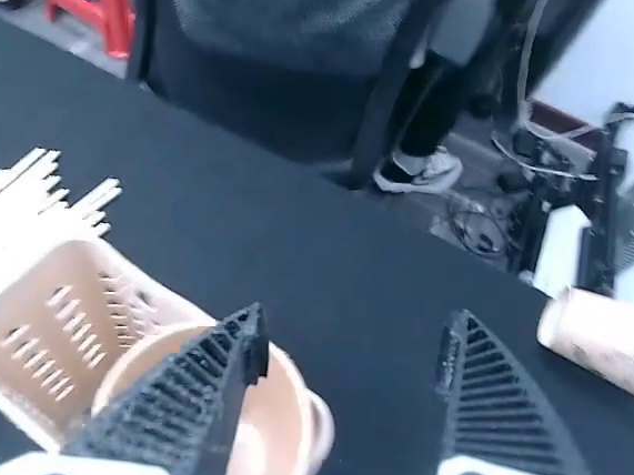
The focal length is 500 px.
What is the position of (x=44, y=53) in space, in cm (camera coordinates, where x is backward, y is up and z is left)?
(-50.3, 18.6, 27.5)

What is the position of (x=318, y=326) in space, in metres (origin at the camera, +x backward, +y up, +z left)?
(-0.398, -0.071, -0.001)

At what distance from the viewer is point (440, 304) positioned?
0.428 metres

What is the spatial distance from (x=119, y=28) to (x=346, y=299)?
135.8cm

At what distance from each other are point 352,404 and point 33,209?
30.1 centimetres

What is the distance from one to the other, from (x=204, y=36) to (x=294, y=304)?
1.488 feet

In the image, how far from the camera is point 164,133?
47.5cm

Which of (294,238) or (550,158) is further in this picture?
(550,158)

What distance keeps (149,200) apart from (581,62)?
63.00 inches

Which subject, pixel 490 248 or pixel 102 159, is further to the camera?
pixel 490 248

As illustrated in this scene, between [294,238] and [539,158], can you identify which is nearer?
[294,238]

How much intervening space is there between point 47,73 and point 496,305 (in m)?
0.475

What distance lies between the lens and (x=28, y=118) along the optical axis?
0.458 meters

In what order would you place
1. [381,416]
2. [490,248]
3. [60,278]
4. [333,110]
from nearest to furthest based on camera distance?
[60,278] < [381,416] < [333,110] < [490,248]

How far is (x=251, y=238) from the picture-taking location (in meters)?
0.431

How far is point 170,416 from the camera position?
9.2 cm

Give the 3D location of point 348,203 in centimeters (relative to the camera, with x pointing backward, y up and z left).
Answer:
(-46.7, 3.1, -2.9)

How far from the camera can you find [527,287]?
1.481 ft

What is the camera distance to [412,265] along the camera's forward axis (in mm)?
443

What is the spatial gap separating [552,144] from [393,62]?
1.154 meters

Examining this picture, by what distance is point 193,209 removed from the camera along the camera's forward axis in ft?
1.434

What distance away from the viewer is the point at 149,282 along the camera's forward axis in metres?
0.238

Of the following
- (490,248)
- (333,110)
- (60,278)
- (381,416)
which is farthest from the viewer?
(490,248)
